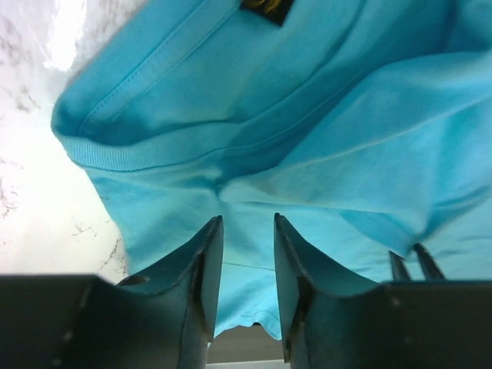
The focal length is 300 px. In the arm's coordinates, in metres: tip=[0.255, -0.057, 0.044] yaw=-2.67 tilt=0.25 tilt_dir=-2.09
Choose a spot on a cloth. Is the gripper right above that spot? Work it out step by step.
Cloth: pixel (342, 119)
Where the gripper would land: (238, 191)
Gap right in the image ≈ 0.051 m
Gap up in the image ≈ 0.041 m
Image right, in the arm's axes = (cos(yaw), sin(yaw)) = (cos(-2.67), sin(-2.67)) = (-0.891, -0.454)
Image up, in the arm's axes = (-sin(yaw), cos(yaw)) = (0.454, -0.891)
Move = gap right × image right + gap up × image up = 0.051 × (-0.891, -0.454) + 0.041 × (0.454, -0.891) = (-0.027, -0.060) m
Target = tip + move = (0.255, -0.057) + (-0.027, -0.060) = (0.228, -0.117) m
Distance to move = √((-0.027)² + (-0.060)²) = 0.066 m
Lined up (within 0.02 m)? 0.066 ≥ 0.02, so no
